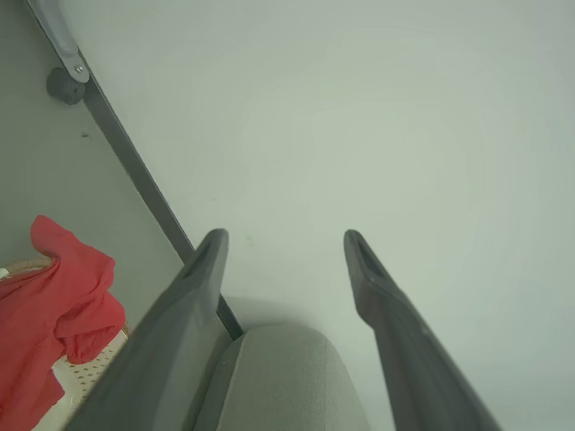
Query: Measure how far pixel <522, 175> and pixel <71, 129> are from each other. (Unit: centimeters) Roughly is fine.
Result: 89 cm
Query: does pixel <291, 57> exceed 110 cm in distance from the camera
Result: nope
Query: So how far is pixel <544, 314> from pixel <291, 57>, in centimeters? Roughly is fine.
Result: 84 cm
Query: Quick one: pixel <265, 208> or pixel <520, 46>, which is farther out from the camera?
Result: pixel <265, 208>
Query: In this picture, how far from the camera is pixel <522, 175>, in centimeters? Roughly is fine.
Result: 56 cm
